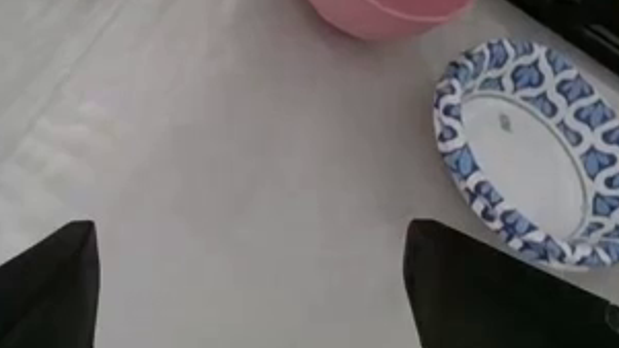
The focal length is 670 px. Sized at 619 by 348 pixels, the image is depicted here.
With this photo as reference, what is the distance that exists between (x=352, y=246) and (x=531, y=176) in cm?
17.6

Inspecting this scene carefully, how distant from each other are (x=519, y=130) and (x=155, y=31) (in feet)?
1.000

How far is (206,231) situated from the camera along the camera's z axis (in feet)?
1.371

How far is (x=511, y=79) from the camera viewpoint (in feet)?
1.861

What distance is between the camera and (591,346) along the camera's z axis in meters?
0.071

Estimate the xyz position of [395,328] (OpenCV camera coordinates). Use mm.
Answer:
(53, 100, 456)

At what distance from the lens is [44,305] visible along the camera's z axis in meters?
0.075

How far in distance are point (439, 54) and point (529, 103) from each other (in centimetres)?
8.2

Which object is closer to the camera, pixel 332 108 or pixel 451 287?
pixel 451 287

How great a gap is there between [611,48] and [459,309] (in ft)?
2.106

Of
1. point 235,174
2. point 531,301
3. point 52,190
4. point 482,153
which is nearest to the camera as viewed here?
point 531,301

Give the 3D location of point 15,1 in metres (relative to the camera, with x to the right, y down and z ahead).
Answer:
(-0.198, -0.117, 0.417)

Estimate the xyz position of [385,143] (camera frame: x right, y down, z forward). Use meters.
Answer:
(0.054, -0.024, 0.519)

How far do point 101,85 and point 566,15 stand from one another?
444 millimetres

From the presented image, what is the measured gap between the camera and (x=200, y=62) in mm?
468

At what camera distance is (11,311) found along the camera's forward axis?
70 millimetres

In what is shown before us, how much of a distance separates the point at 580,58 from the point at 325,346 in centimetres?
40.4

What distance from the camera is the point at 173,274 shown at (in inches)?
15.57

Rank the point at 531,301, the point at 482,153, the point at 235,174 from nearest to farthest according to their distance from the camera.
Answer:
the point at 531,301, the point at 235,174, the point at 482,153

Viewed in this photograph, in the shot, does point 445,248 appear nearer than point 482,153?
Yes

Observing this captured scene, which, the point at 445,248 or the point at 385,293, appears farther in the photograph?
the point at 385,293

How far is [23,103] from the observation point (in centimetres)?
39.2

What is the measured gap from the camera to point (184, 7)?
0.480 m
